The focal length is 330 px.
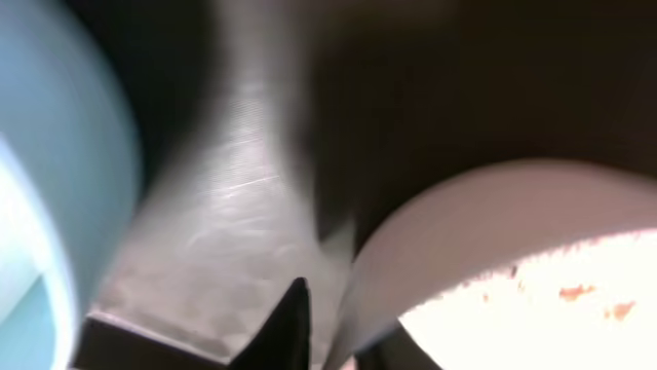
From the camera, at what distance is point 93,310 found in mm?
125

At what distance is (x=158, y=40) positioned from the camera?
80 millimetres

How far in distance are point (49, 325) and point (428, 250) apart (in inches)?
3.87

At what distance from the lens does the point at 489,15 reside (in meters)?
0.076

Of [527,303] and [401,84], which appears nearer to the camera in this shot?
[401,84]

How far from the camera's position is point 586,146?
9.0cm

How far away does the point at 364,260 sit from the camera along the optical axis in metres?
0.096

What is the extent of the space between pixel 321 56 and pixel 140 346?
0.132 metres

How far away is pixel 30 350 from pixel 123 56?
0.251 feet

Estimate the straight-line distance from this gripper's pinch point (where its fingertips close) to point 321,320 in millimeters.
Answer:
33

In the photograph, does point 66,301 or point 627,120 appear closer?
point 66,301

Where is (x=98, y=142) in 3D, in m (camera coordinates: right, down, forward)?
(-0.051, -0.009, 0.073)

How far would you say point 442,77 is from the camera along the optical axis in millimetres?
82

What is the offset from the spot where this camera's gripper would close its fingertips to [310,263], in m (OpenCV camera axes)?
(-0.005, -0.008, 0.017)

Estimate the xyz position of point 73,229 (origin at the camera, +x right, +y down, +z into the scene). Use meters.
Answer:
(-0.047, 0.009, 0.061)

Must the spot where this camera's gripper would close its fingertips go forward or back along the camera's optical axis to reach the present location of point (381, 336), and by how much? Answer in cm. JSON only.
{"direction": "back", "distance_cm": 3.1}

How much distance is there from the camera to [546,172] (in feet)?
0.299

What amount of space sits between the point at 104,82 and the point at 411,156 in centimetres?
8.0

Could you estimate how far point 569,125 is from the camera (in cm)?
8.7

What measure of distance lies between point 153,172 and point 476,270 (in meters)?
0.089

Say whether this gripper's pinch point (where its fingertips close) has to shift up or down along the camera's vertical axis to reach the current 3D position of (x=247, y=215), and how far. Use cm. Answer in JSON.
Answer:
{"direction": "up", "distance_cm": 2.5}

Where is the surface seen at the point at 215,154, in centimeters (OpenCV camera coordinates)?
(-3.1, -0.8, 9.4)

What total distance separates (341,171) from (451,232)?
0.033 metres

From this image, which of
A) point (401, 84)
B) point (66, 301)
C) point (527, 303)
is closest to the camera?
point (66, 301)

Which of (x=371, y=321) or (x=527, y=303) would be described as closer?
(x=371, y=321)

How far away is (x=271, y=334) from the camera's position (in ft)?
0.212

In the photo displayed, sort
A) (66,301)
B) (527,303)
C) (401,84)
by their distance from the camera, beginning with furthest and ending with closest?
1. (527,303)
2. (401,84)
3. (66,301)
